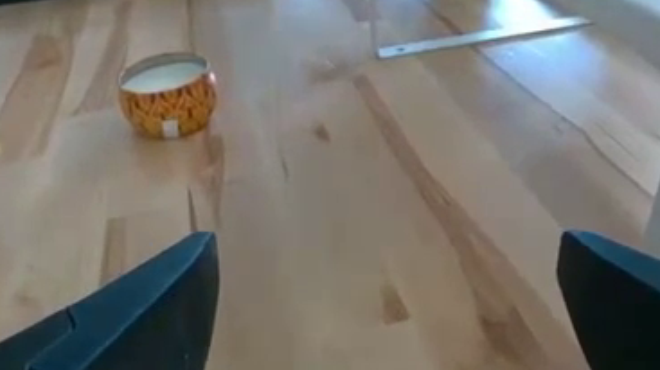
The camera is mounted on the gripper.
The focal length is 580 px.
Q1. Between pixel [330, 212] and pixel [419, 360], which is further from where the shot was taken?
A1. Pixel [330, 212]

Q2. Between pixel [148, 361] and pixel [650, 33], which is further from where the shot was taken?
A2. Pixel [650, 33]

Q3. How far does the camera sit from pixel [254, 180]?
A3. 32.9 cm

